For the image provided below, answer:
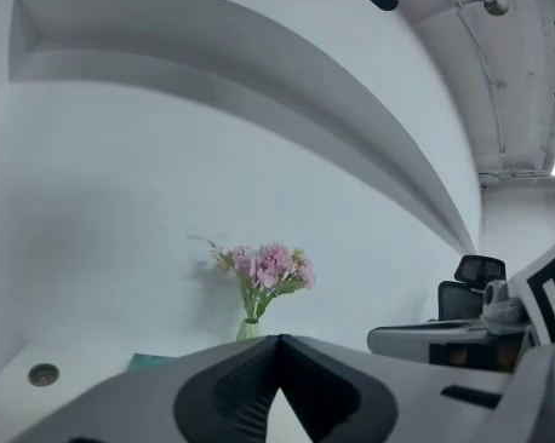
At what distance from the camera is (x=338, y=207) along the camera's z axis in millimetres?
552

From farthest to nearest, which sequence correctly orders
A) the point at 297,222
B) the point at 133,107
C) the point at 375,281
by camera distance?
the point at 375,281
the point at 297,222
the point at 133,107

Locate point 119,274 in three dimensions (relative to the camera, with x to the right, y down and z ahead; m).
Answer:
(-0.296, 0.089, 0.270)

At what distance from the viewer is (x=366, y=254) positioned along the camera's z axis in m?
0.626

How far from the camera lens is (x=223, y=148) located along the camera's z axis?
38.2cm

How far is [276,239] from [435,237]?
1342 millimetres

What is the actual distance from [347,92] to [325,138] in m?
0.144

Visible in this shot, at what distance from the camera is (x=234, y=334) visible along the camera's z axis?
0.375 metres

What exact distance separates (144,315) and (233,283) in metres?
0.197

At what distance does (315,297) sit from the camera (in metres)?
0.497

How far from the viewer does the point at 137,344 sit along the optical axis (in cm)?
26.7

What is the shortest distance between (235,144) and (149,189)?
0.662ft

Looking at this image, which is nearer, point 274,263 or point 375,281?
point 274,263

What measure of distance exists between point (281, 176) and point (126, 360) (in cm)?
54.8

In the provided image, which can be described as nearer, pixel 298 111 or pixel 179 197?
pixel 179 197

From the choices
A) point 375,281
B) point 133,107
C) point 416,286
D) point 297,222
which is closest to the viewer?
point 133,107

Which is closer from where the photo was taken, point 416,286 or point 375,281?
point 375,281

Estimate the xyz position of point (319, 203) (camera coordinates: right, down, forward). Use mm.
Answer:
(117, -51, 512)

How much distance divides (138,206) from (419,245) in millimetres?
1266

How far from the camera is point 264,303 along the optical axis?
338 mm

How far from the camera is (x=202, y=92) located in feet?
1.170

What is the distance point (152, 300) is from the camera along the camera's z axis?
29.6 centimetres

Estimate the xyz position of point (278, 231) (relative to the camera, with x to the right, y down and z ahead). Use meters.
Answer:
(0.001, 0.025, 0.442)
